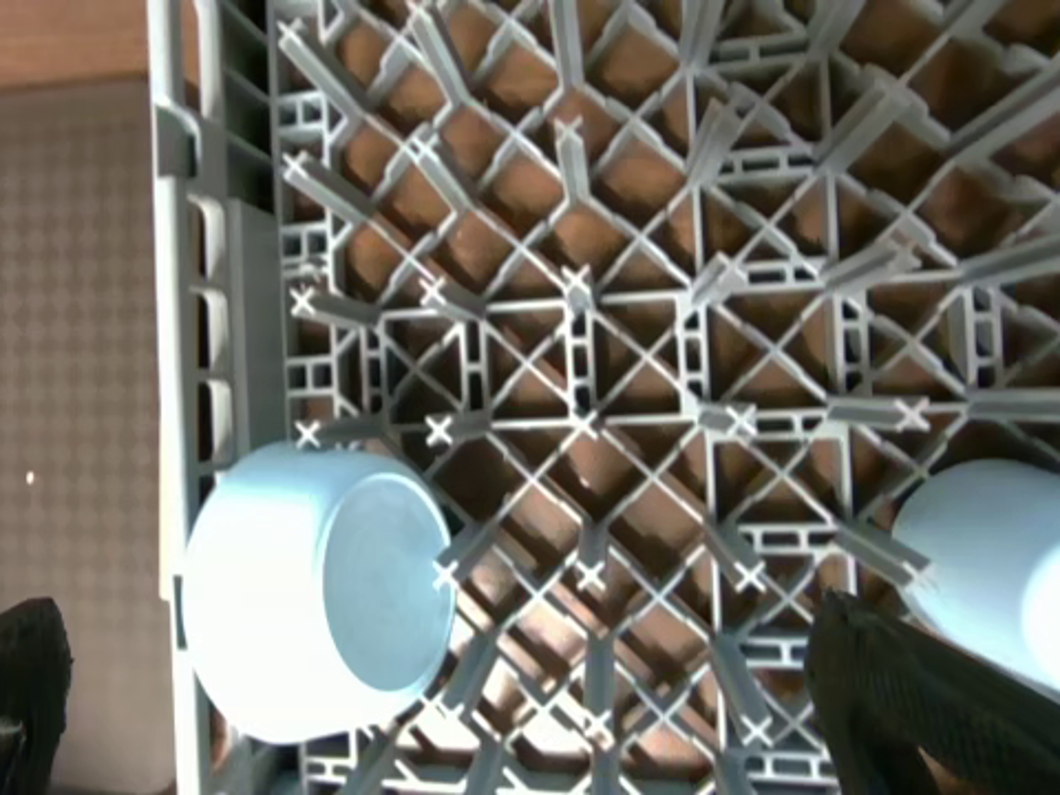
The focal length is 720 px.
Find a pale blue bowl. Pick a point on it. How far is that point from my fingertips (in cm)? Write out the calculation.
Where the fingertips would meet: at (441, 657), depth ~ 9.5 cm
Pale blue bowl: at (321, 584), depth ~ 23.8 cm
Forward = object depth - fingertip depth = 23.8 - 9.5 = 14.3 cm
Right of the fingertips ~ -4.0 cm
Down from the fingertips ~ 2.8 cm
Distance = sqrt(forward**2 + right**2 + down**2) = sqrt(14.3**2 + (-4.0)**2 + 2.8**2) = 15.1 cm
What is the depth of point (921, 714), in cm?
6.9
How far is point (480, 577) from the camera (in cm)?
34.8
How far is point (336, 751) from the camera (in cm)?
35.3
